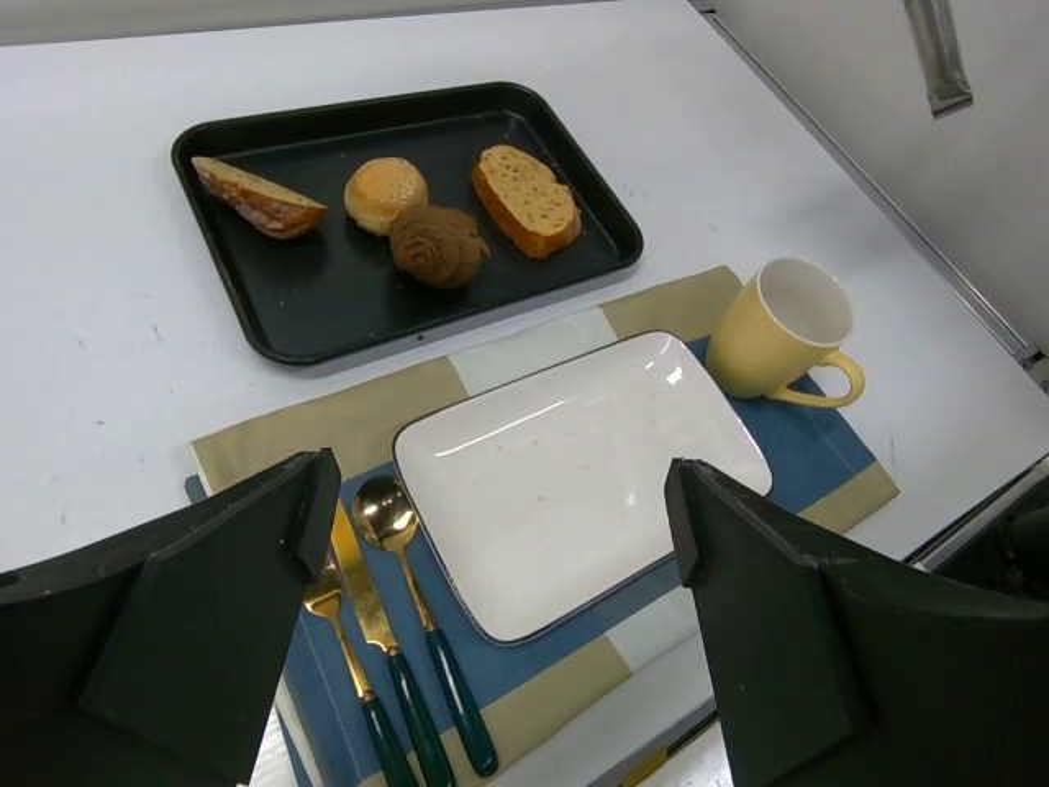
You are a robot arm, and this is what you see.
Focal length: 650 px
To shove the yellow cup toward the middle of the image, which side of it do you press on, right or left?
right

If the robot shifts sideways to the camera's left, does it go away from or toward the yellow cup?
away from

